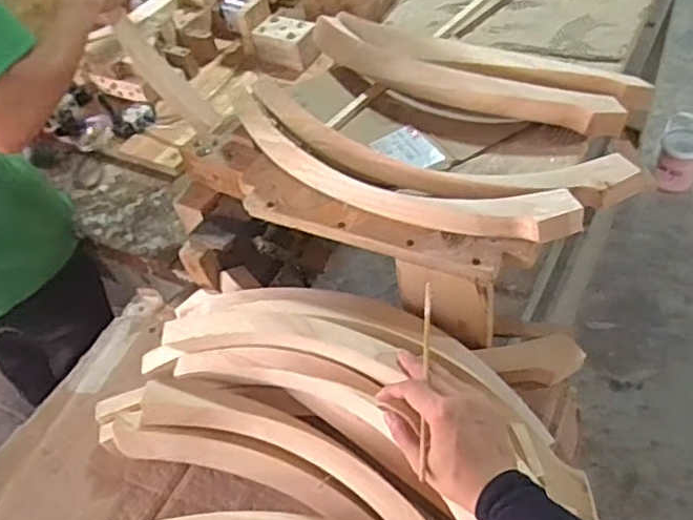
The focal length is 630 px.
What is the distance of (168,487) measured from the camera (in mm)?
769

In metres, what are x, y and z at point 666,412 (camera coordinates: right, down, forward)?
(0.824, 0.392, 1.533)

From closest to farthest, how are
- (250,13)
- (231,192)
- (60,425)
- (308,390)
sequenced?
(308,390)
(60,425)
(231,192)
(250,13)

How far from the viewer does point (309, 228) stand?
2.592ft

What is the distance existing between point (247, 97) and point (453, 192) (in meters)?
0.31

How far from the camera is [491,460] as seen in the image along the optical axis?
0.52 metres

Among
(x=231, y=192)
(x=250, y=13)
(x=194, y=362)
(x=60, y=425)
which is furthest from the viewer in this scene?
(x=250, y=13)

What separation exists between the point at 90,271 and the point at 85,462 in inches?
15.93

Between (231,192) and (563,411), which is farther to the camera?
(231,192)

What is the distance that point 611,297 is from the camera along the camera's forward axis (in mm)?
1718

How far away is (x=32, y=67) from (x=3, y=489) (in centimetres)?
49.9

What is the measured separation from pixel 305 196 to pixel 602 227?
1.25 m

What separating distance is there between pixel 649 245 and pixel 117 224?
1483 millimetres

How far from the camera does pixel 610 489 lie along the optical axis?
1.42 m

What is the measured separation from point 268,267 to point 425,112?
12.09 inches

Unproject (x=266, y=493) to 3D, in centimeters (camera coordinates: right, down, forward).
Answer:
(-9.0, 27.0, 73.9)

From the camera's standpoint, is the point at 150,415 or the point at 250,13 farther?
the point at 250,13

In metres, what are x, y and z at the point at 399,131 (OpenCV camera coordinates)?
(0.074, -0.170, 0.852)

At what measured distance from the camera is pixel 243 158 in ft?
2.91

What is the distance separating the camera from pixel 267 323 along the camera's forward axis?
2.286 feet

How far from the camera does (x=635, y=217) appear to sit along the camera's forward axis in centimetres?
186.1

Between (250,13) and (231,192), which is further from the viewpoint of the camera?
(250,13)

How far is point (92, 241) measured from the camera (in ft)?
3.56
